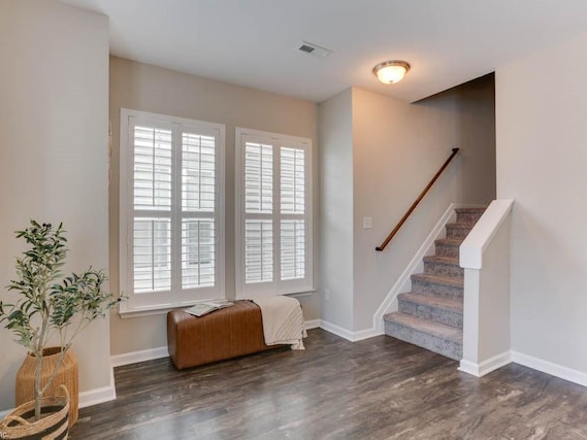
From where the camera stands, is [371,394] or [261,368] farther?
[261,368]

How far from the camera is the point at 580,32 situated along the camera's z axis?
259 cm

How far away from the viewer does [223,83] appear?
3.62 m

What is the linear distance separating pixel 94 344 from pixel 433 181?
12.8 feet

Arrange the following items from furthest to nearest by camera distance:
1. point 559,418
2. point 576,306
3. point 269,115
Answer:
point 269,115 → point 576,306 → point 559,418

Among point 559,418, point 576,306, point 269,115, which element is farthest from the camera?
point 269,115

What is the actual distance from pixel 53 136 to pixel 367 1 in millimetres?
2267

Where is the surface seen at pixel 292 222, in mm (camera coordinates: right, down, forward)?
(-9, 24, 4001)

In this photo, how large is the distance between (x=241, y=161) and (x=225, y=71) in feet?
2.87

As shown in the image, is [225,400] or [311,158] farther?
[311,158]

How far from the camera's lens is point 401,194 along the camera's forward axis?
409 cm

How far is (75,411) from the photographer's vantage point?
220 centimetres

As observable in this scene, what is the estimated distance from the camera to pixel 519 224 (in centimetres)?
304

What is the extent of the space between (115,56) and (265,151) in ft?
5.32

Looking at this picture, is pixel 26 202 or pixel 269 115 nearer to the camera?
pixel 26 202

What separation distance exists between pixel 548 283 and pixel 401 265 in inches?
59.2

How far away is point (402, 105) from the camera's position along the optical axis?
4.11m

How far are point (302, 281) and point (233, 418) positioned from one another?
1967 millimetres

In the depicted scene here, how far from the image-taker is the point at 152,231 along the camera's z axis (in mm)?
3189

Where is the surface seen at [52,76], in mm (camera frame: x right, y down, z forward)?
(-1605, -954, 2343)

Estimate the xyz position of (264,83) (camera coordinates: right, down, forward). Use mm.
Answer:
(-301, -1434, 3663)

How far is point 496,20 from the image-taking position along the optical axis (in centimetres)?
245

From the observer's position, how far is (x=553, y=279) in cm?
281
